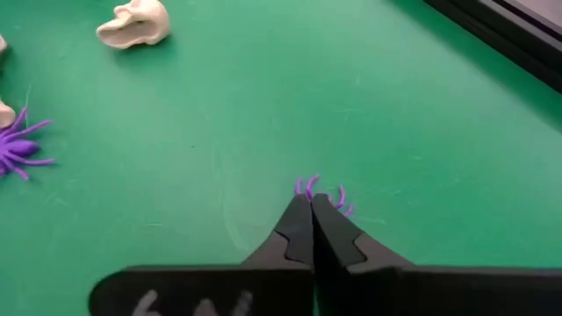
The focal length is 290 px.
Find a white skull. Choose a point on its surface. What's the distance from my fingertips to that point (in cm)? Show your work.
Where the fingertips would meet: pixel (310, 208), depth ≈ 10.9 cm
White skull: pixel (133, 25), depth ≈ 14.0 cm
Ahead = object depth − fingertip depth = 14.0 − 10.9 = 3.1 cm
Right of the fingertips ≈ -8.5 cm
Down from the fingertips ≈ -8.5 cm
Total distance = √(ahead² + right² + down²) = √(3.1² + (-8.5)² + (-8.5)²) = 12.4 cm
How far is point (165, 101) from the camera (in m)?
0.132
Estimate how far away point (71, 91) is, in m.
0.131
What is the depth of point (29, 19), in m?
0.150
